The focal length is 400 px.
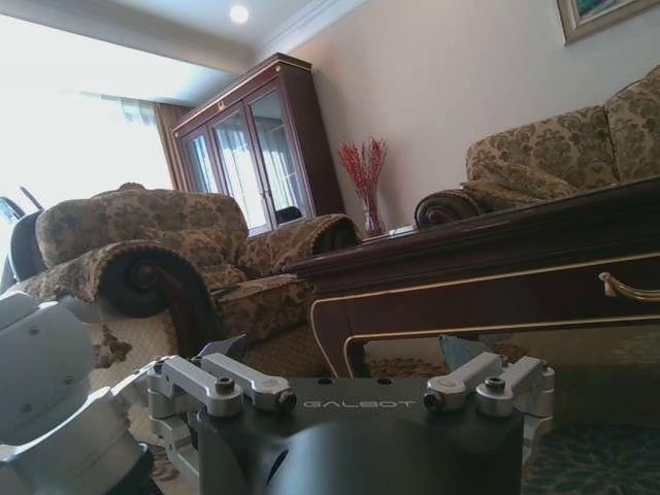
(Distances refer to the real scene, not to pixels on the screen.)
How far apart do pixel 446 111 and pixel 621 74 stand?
0.97 meters

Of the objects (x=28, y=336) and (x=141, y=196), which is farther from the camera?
(x=141, y=196)

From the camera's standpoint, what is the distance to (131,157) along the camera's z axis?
12.270 feet

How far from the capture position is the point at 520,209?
640 millimetres

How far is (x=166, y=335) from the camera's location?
3.710 feet

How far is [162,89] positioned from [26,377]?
3.98 meters

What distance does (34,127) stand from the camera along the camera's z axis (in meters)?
3.15

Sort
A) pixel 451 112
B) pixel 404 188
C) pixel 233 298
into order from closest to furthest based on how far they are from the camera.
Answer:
1. pixel 233 298
2. pixel 451 112
3. pixel 404 188

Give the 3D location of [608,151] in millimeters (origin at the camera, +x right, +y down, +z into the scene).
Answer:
(1428, -495, 1999)

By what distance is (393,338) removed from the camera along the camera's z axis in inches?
33.04

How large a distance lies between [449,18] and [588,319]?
2637mm

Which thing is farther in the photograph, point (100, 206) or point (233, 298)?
point (100, 206)

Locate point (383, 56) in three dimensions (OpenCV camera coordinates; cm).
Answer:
(43.4, -143.2, 296.4)

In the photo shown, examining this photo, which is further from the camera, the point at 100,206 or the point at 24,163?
the point at 24,163

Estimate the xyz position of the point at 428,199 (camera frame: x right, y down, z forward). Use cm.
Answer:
(50.8, -24.6, 196.8)

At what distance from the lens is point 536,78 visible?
7.861ft

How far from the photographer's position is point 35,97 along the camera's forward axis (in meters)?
3.17

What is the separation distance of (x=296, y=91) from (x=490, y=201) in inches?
74.21

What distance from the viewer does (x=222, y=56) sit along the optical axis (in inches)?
139.30

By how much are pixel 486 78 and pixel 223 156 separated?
2229 millimetres

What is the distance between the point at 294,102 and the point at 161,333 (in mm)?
2410

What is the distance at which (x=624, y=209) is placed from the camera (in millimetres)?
558

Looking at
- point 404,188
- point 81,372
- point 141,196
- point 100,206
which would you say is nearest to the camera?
point 81,372
